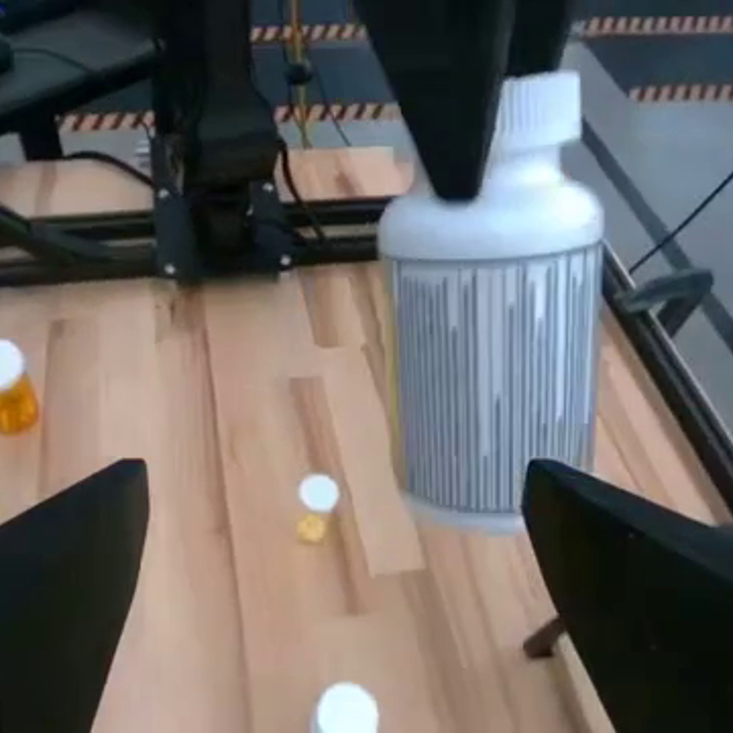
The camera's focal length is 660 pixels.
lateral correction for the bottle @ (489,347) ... right
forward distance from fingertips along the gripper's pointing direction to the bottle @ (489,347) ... 8 cm
